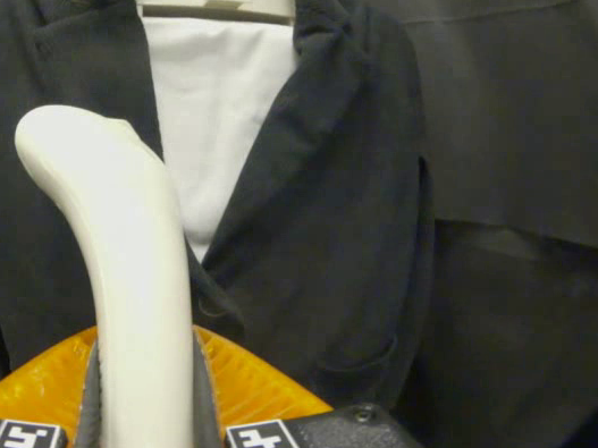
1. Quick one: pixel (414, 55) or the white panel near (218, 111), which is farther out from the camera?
Pixel (414, 55).
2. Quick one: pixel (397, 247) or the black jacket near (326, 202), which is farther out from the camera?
Pixel (397, 247).
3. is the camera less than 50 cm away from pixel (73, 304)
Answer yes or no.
Yes.
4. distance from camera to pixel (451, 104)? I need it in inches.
22.3 in.
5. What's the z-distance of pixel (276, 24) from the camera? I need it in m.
0.259 m.
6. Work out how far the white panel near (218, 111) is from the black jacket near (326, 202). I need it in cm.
10.8 cm.
